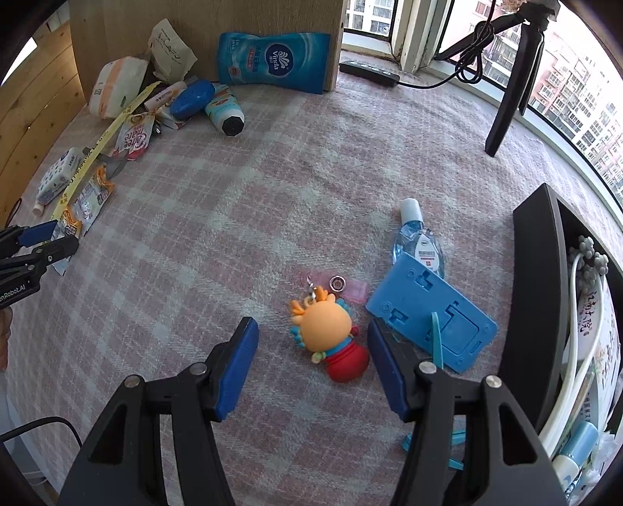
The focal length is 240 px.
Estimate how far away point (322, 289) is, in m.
0.12
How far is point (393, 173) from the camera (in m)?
0.16
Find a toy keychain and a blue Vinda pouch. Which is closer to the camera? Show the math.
Toy keychain: pixel (323, 329), depth ≈ 10.8 cm
Blue Vinda pouch: pixel (291, 60), depth ≈ 16.8 cm
Compare the depths: 10.8 < 16.8
Closer: toy keychain
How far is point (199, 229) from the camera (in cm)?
14.4
